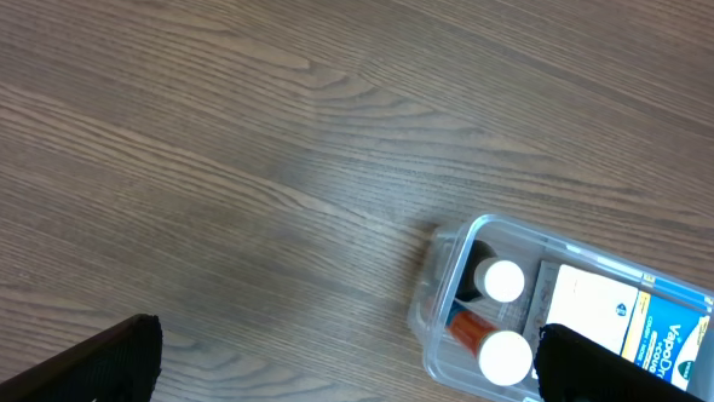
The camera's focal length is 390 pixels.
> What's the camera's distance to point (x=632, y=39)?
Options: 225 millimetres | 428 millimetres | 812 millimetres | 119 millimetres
428 millimetres
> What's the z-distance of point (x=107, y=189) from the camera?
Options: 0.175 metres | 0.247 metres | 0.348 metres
0.348 metres
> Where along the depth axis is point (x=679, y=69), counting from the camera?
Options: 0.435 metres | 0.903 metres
0.435 metres
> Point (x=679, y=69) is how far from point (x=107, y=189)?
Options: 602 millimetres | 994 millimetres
602 millimetres
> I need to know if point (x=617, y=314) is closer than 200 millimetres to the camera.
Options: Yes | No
No
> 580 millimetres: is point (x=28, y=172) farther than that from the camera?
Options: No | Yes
No
